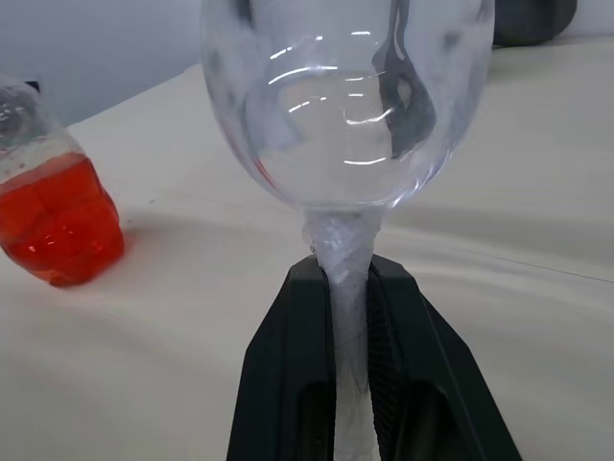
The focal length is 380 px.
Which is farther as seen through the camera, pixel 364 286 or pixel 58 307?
pixel 58 307

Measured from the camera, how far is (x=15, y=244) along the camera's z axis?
0.703 feet

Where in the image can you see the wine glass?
[346, 106]

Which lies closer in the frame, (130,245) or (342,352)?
(342,352)

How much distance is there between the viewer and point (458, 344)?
64mm

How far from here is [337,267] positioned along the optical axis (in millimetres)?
81

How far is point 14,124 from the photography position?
202mm

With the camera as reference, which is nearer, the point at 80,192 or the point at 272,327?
the point at 272,327

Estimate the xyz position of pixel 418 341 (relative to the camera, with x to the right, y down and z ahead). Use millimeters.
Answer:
(19, 19, 63)

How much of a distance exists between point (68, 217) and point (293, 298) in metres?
0.206

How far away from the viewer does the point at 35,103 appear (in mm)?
220

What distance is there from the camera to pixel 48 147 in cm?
21.6

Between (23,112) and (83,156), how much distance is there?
3.9 centimetres

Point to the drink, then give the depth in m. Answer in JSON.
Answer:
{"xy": [58, 226], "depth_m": 0.220}

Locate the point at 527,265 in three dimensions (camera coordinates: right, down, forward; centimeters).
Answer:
(11.1, 1.7, 18.6)

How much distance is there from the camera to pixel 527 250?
0.194 m

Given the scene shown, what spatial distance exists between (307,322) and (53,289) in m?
0.250

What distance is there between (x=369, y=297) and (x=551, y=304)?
13.1 cm

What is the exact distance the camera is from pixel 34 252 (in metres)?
0.218
